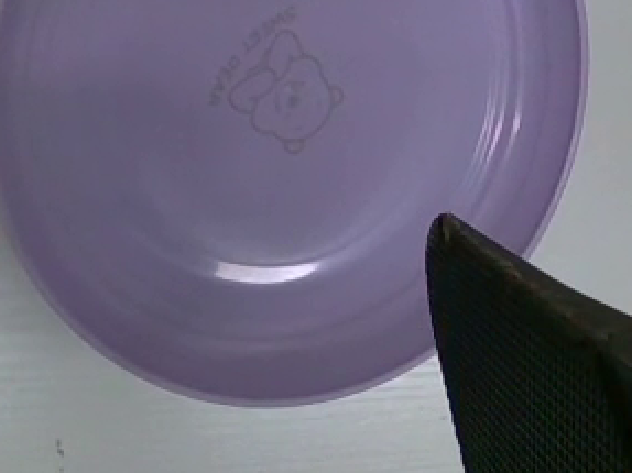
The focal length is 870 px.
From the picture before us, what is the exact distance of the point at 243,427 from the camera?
310mm

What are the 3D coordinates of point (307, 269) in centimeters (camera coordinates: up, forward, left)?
(-1.1, 30.0, 0.4)

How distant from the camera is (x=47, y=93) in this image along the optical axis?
0.246 meters

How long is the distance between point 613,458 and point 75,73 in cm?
20.1

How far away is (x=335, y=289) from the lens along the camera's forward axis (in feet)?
0.999

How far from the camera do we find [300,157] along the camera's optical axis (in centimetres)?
28.7

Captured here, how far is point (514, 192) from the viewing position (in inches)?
12.30

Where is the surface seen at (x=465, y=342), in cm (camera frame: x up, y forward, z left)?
(-1.5, 12.9, -2.1)

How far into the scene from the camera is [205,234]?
28.1cm

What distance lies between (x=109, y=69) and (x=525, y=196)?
0.495 feet

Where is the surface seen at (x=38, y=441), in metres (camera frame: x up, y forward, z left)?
(-0.066, 0.279, 0.090)

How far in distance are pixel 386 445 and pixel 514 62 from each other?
5.83 inches

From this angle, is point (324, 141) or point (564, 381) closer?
point (564, 381)

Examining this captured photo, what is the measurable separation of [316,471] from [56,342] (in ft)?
0.367

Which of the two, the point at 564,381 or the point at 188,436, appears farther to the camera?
the point at 188,436

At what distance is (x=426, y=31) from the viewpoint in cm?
29.4

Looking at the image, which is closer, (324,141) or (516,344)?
(516,344)

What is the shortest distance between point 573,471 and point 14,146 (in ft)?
0.620

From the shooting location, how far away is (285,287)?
29.7 centimetres

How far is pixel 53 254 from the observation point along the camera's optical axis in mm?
249

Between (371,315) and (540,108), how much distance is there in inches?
3.64
